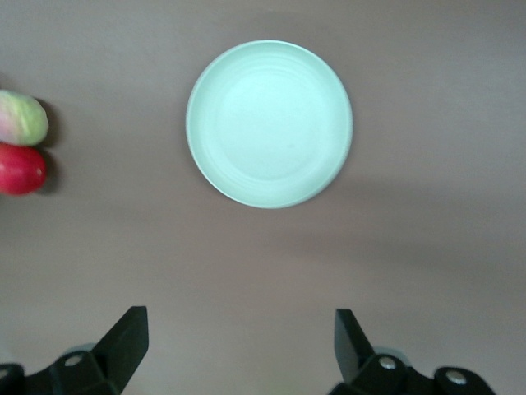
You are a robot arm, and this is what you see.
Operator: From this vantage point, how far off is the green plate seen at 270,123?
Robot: It's about 45.6 cm away.
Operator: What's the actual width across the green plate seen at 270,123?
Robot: Just about 23.0 cm.
